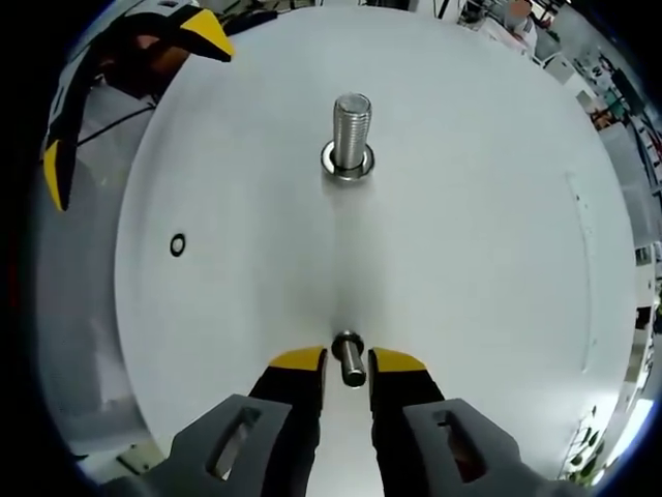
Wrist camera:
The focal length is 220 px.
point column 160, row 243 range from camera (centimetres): 14.3
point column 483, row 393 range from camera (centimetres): 12.5
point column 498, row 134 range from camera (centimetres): 16.6
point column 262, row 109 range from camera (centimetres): 16.4
